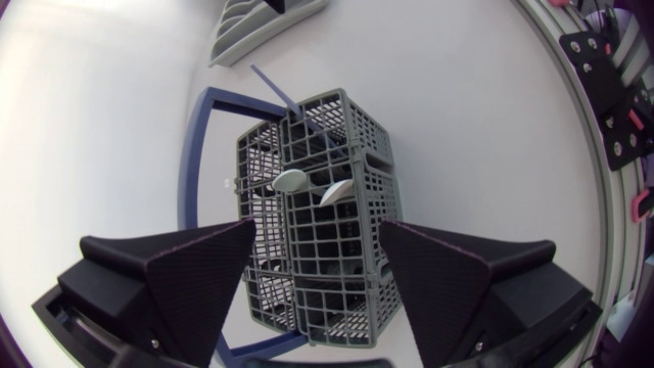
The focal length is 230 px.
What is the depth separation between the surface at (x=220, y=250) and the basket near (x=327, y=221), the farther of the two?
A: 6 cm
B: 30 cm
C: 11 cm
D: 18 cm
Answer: C
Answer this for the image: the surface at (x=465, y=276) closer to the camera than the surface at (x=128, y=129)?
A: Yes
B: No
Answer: A
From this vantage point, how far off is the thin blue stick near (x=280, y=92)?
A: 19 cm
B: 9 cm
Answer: A
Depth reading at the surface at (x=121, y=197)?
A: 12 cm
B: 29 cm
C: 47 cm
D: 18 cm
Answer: C
